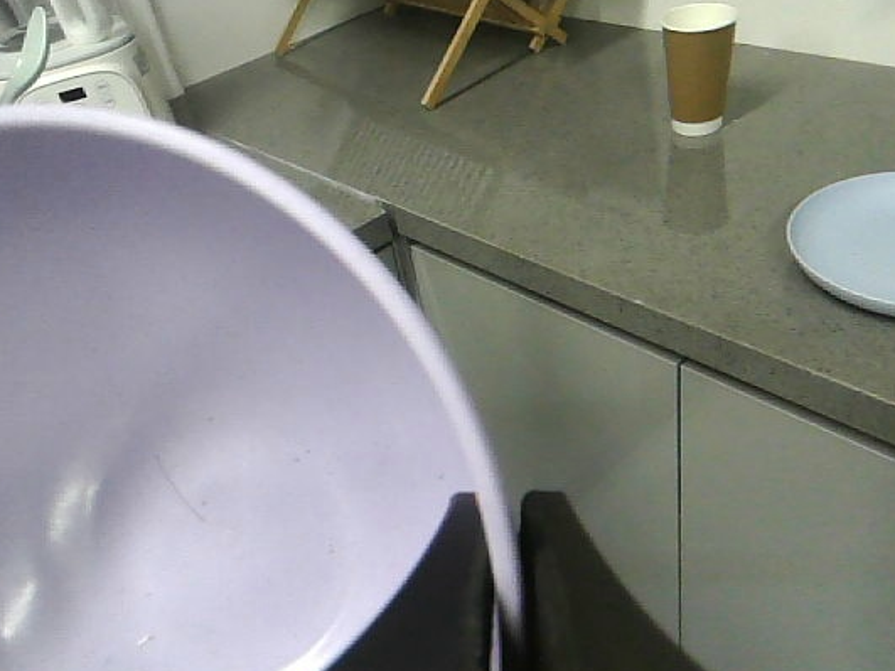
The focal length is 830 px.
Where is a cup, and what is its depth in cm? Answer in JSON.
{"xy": [698, 29], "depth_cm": 99.6}
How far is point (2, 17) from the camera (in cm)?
110.9
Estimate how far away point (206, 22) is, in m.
1.397
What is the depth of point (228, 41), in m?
1.435
